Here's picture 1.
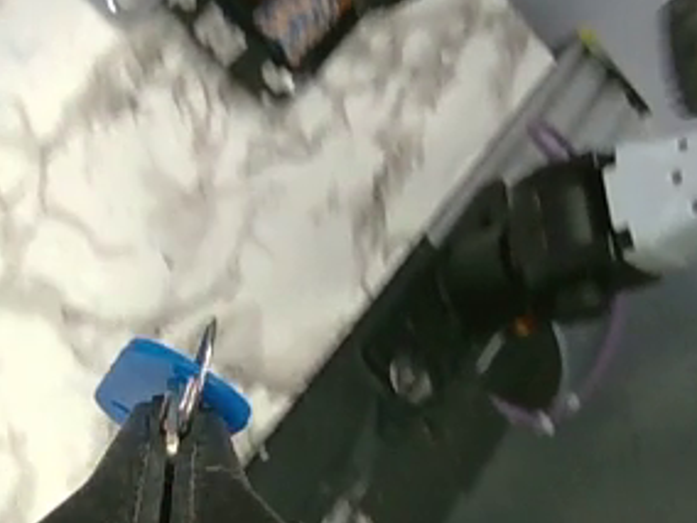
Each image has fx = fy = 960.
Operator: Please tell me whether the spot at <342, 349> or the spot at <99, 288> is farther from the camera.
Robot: the spot at <342, 349>
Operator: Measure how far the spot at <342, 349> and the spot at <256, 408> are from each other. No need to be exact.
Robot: approx. 3 inches
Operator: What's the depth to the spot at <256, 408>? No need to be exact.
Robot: approx. 21 inches
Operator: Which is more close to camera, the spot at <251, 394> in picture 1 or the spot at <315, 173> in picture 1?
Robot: the spot at <251, 394> in picture 1
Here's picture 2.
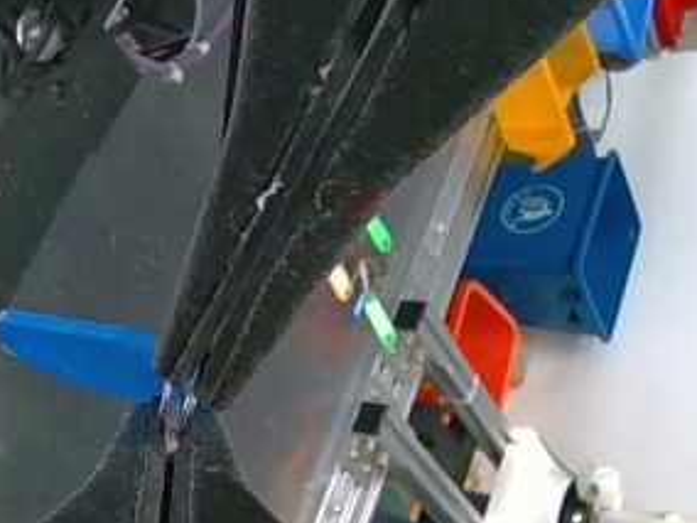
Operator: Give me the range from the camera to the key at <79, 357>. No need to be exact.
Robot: approx. 6 inches
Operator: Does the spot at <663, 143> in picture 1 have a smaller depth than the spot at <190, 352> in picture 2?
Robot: no
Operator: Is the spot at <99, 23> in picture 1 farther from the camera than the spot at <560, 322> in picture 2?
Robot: no
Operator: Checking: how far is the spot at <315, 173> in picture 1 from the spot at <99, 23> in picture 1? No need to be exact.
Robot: approx. 6 inches
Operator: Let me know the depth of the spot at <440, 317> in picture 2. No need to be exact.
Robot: approx. 37 inches
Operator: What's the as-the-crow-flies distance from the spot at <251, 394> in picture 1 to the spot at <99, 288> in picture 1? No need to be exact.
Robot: approx. 4 inches
